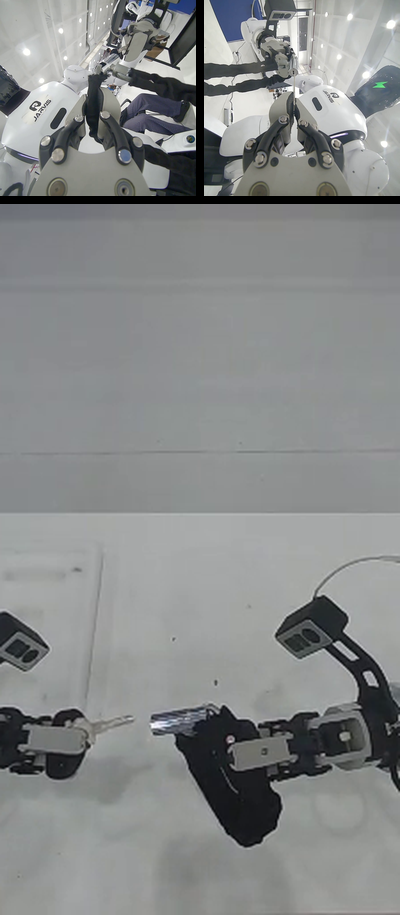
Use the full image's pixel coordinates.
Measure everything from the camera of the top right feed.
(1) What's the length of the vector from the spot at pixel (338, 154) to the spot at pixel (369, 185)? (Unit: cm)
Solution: 29 cm or so.
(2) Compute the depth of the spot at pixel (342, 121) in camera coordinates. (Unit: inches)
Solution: Looks like 12 in.
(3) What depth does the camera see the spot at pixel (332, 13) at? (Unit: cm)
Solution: Looks like 446 cm.
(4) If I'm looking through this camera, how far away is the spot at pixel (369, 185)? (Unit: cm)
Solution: That's 22 cm.
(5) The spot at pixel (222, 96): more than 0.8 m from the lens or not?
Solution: Yes
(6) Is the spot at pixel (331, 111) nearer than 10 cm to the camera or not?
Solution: No
